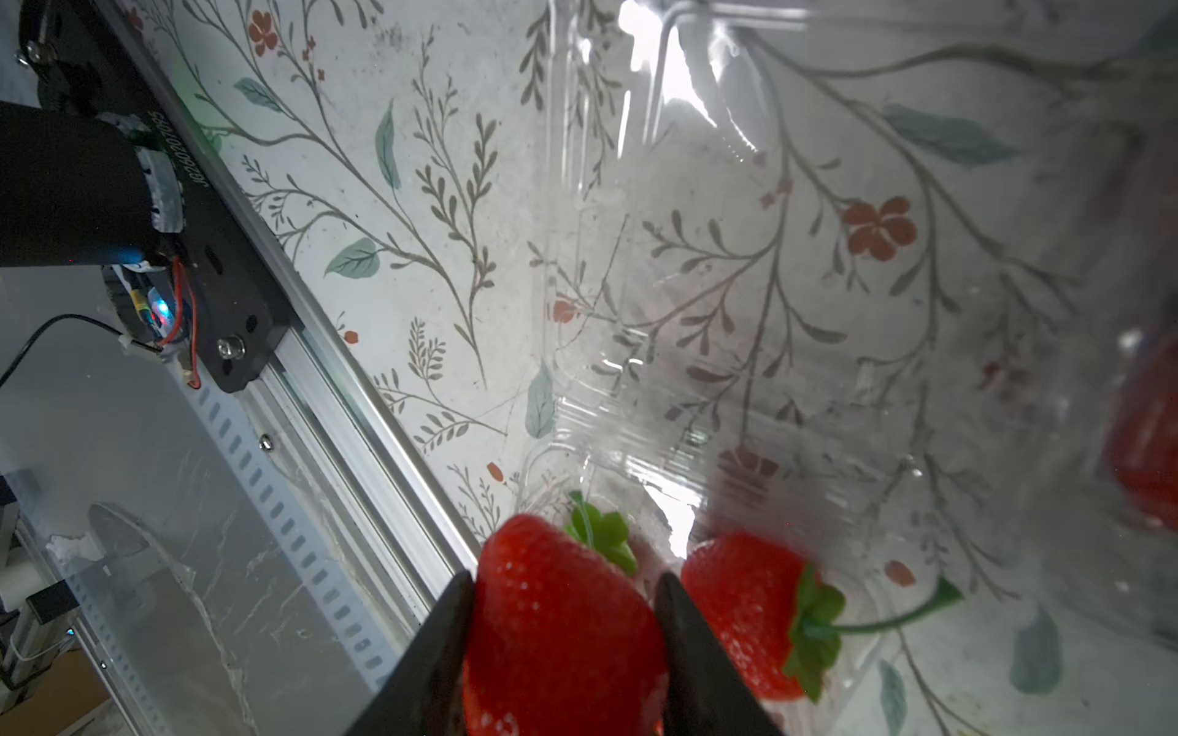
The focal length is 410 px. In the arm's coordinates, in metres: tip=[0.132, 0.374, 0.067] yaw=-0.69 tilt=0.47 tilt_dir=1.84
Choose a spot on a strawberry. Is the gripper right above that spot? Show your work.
Strawberry: pixel (566, 657)
Going straight down, the gripper lands at: (635, 482)
Offset right in the image ~ 0.008 m, after correcting for the viewing angle (in raw pixels, the point is left of the landing spot)
Offset up in the image ~ 0.009 m, after correcting for the viewing angle (in raw pixels, the point is below the landing spot)
Image right, in the arm's axes = (cos(yaw), sin(yaw)) = (cos(-0.69), sin(-0.69)) = (0.771, -0.637)
Image up, in the arm's axes = (-sin(yaw), cos(yaw)) = (0.637, 0.771)
Move = offset right * image right + offset up * image up = 0.008 * (0.771, -0.637) + 0.009 * (0.637, 0.771) = (0.012, 0.002) m
Goal = tip + move = (0.132, 0.374) + (0.012, 0.002) = (0.144, 0.376) m
Length of the move = sqrt(0.012**2 + 0.002**2) = 0.012 m
Lined up (within 0.02 m)? 0.012 < 0.02, so yes
